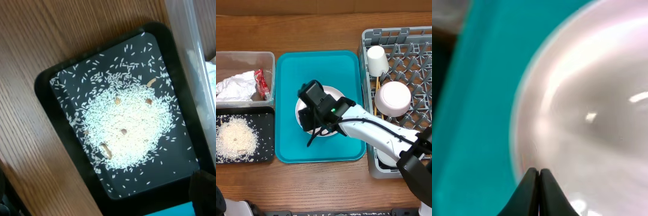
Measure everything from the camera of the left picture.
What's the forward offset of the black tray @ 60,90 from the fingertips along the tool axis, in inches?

8 inches

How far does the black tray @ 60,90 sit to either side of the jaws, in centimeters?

left 6 centimeters

